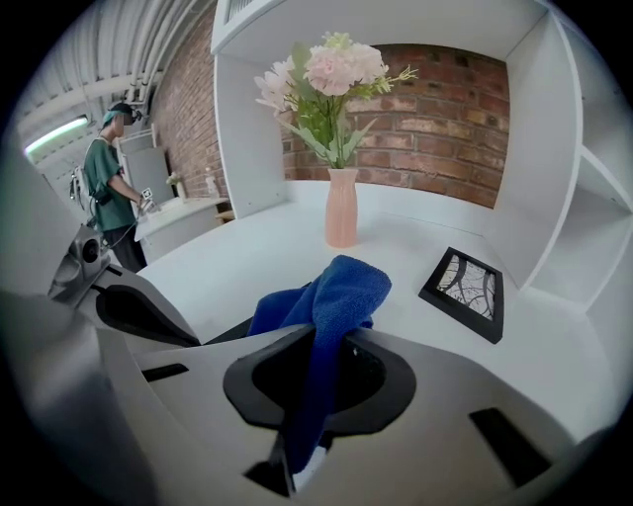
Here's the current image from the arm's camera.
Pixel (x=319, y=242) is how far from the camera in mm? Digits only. 280
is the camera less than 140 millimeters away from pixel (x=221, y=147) nope
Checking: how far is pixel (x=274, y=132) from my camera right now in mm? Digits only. 421
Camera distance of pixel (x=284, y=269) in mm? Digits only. 216
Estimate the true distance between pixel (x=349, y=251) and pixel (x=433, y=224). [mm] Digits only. 279
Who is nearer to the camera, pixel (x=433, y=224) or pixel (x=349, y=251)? pixel (x=349, y=251)
